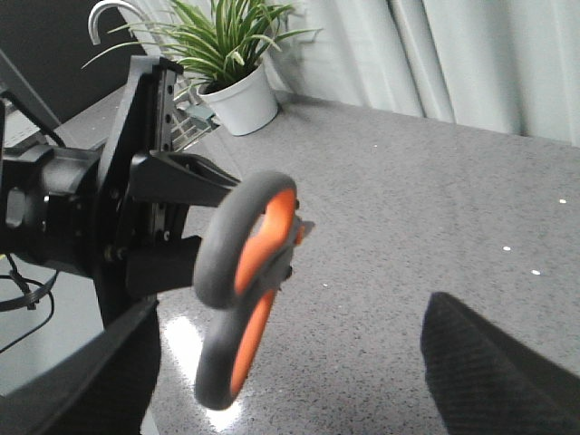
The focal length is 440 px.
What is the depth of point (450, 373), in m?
0.099
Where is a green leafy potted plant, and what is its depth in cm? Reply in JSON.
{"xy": [220, 47], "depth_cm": 102.7}
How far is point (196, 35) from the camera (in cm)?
102.2
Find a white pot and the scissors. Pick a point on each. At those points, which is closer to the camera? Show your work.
White pot: pixel (245, 106), depth ≈ 106.6 cm
Scissors: pixel (232, 271), depth ≈ 10.8 cm
Depths: 10.8 < 106.6
Answer: scissors
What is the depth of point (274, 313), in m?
0.586
